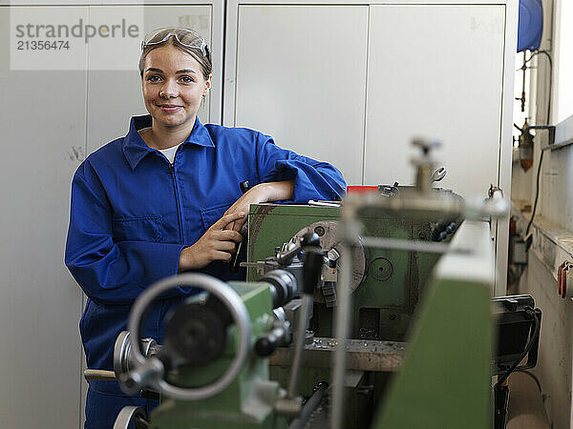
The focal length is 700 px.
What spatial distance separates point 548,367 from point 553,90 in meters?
1.15

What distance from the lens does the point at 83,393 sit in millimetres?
2471

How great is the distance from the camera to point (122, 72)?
2.42m

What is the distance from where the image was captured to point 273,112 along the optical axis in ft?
7.86

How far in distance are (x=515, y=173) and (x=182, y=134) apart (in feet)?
11.2

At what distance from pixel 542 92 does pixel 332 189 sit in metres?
2.09

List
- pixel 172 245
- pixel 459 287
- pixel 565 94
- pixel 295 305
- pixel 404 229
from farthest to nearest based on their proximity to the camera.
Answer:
pixel 565 94
pixel 172 245
pixel 404 229
pixel 295 305
pixel 459 287

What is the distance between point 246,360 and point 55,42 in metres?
1.92

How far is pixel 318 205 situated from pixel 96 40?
1266 mm

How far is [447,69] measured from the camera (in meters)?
2.27

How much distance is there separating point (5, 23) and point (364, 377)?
1.89m

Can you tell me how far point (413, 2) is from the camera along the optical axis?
228cm

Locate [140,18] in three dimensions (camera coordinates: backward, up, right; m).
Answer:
(-2.40, 0.68, -0.50)

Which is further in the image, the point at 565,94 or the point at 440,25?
the point at 565,94

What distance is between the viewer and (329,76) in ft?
7.71

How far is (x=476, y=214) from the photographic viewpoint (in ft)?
2.72

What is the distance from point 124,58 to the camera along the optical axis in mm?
2424

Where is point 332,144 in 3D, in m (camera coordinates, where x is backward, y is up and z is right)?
(-2.36, 0.24, 0.16)

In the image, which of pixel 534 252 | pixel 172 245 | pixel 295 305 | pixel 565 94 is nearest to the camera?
pixel 295 305

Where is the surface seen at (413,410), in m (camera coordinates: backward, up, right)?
(-0.86, -0.24, 0.16)

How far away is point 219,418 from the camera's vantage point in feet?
2.98

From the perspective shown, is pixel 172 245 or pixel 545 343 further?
pixel 545 343

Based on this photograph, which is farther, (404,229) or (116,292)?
(116,292)
